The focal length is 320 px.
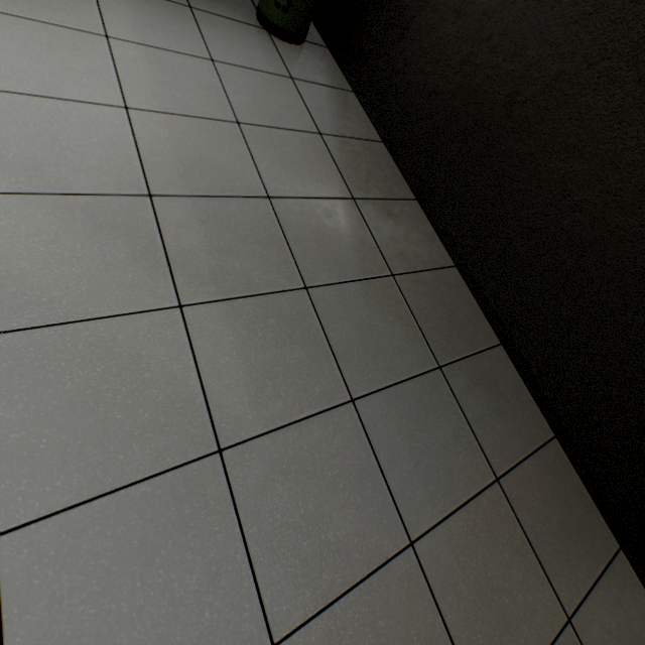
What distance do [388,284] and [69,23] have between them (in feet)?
6.32

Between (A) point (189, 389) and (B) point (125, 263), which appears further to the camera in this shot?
(B) point (125, 263)

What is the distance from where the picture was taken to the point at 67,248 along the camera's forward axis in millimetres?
1054

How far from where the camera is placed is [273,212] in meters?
1.49

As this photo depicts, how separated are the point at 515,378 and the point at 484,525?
0.75 m

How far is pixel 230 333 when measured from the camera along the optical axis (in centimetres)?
115

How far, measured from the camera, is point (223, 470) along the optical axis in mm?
953

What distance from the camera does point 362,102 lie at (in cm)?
230

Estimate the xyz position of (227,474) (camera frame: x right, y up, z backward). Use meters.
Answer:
(-0.28, -0.45, -0.95)

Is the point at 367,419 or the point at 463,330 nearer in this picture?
the point at 367,419

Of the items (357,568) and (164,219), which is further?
(164,219)

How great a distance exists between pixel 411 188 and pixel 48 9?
6.58 feet

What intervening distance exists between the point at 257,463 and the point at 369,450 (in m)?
0.41

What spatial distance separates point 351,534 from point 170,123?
1.82 meters

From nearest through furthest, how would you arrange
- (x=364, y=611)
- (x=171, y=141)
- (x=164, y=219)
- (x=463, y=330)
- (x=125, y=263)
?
(x=364, y=611) → (x=125, y=263) → (x=164, y=219) → (x=171, y=141) → (x=463, y=330)

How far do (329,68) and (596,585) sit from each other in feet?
10.7

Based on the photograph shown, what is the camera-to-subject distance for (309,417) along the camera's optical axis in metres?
1.13

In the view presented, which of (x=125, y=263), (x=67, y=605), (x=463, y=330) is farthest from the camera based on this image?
(x=463, y=330)

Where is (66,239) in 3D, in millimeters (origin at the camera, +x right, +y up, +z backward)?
(-847, 274, -1064)

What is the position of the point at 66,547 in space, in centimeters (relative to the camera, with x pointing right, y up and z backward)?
(-60, -53, -76)

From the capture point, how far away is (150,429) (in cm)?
93

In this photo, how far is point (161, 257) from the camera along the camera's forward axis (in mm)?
1171

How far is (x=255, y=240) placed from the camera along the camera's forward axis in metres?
1.38
